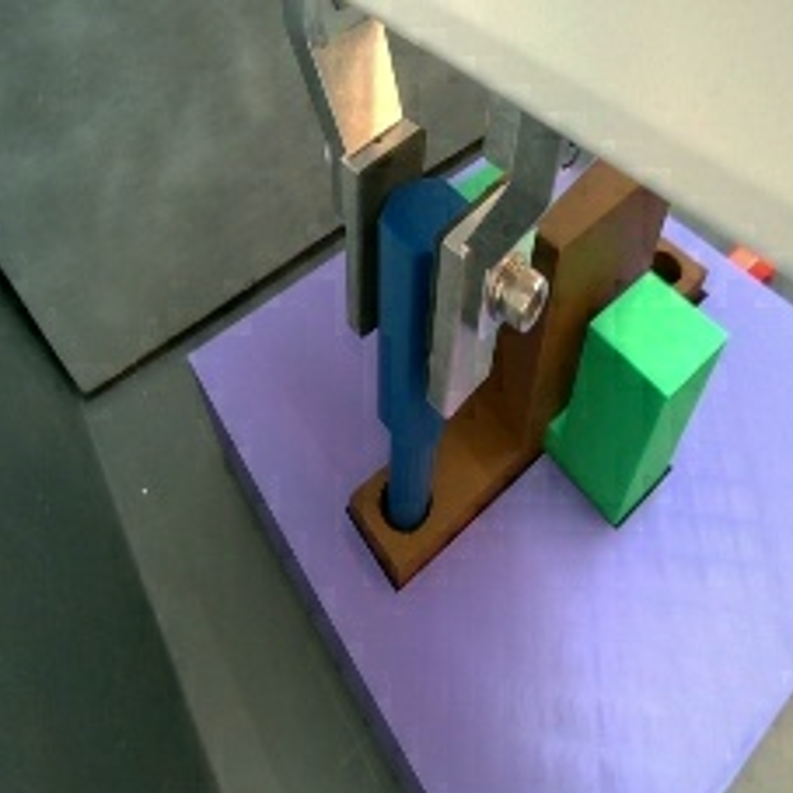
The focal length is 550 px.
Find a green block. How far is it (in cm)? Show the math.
Location: (648, 361)
Edges: (579, 374), (687, 423)
Span in the image = √((687 - 579)² + (423 - 374)²) = 119 px
True span ≈ 3.8 cm
Distance = focal length · true span / span in the image = 550 · 3.8 / 119 = 17.6 cm
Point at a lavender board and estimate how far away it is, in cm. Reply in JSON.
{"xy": [564, 700], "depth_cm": 17.3}
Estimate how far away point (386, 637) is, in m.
0.187
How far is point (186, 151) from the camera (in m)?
0.326
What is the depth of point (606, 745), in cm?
16.7
